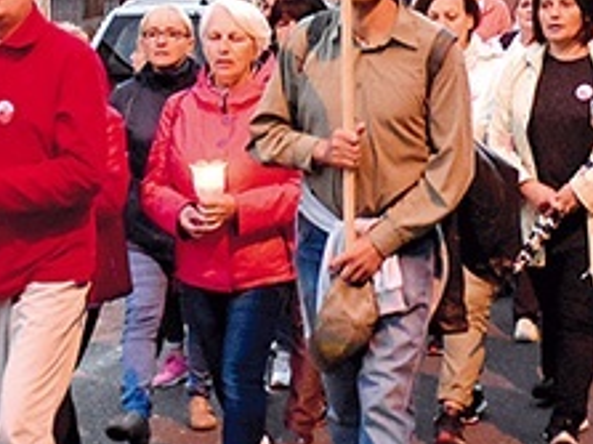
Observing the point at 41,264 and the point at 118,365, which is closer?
the point at 41,264

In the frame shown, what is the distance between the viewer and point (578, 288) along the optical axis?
9.12m

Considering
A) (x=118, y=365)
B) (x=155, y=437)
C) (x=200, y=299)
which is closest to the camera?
(x=200, y=299)

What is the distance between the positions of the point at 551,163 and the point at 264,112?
2.45m

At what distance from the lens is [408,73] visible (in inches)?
275

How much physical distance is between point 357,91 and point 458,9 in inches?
144

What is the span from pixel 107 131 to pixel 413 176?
0.91m

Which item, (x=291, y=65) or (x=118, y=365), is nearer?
(x=291, y=65)

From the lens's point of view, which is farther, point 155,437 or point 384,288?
point 155,437

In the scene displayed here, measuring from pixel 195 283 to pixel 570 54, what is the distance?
2.17m

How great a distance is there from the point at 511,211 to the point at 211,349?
4.13 ft

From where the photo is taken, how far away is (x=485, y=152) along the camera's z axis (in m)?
7.54

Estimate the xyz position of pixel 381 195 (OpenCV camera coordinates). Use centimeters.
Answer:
(25, -8, 699)

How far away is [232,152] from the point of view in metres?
8.18

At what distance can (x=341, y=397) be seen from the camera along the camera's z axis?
7.11m

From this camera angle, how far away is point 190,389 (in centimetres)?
995

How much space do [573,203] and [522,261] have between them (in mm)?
303

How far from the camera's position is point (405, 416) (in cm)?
695

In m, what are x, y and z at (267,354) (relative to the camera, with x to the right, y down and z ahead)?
(-0.10, 0.44, 7.88)

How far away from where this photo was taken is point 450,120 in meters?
6.97

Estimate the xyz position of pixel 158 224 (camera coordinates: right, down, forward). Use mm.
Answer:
(-485, 9, 8337)

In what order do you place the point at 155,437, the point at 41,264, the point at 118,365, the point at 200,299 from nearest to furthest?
the point at 41,264, the point at 200,299, the point at 155,437, the point at 118,365

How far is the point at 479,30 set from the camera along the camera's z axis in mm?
12463
